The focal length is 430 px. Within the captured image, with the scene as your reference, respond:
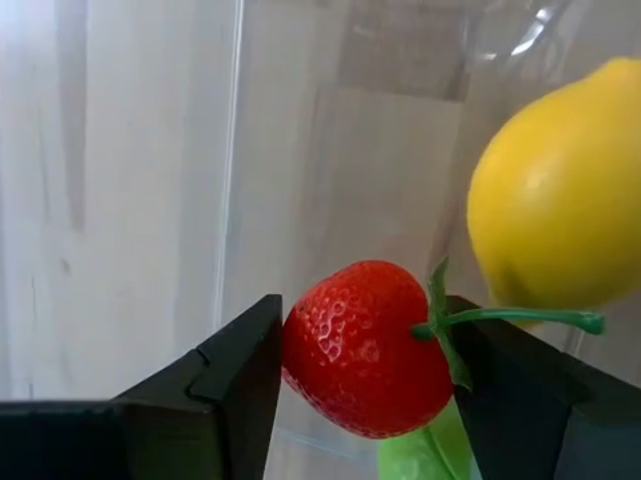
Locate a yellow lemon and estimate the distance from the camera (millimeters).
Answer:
(584,186), 76 millimeters

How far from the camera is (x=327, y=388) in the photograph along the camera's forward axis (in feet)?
0.29

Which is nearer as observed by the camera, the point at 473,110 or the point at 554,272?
the point at 554,272

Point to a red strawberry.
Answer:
(356, 353)

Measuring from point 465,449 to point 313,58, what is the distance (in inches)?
4.63

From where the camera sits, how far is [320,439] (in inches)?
6.31

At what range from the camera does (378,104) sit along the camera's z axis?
130mm

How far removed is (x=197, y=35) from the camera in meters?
0.14

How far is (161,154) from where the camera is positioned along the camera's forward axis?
0.16 metres

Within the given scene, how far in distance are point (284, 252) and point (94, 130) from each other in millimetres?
87

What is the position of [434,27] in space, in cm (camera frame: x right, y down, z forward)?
(3.2, -6.0, 12.1)

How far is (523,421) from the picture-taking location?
0.230ft

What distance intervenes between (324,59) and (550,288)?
0.09 meters

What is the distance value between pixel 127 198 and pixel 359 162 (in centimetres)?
9.1

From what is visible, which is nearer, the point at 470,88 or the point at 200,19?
the point at 470,88

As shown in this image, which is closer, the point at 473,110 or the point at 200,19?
the point at 473,110

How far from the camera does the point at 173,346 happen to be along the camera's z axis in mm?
174

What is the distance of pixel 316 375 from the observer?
0.09 metres

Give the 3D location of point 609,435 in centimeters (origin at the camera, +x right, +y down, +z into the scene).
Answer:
(3.6, 2.4, 5.2)
